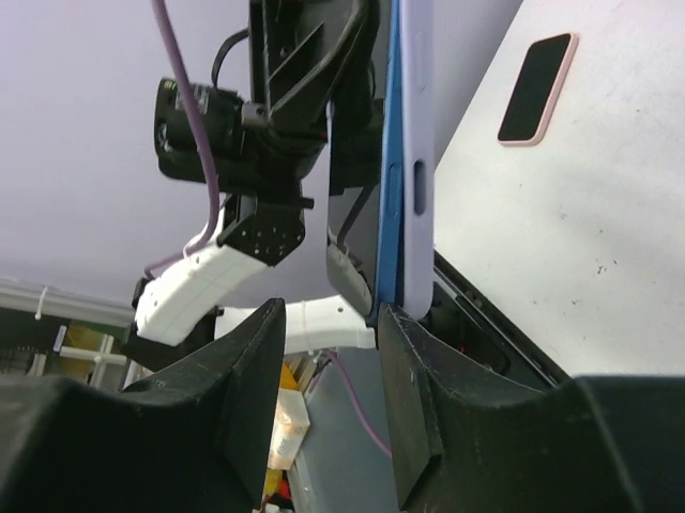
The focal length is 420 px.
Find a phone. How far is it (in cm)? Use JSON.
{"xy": [548, 59], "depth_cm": 55.4}
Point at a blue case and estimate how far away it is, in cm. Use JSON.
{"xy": [391, 213], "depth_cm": 14.6}
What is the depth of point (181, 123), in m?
0.28
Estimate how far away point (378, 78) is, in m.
0.16
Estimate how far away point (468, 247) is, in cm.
61.9
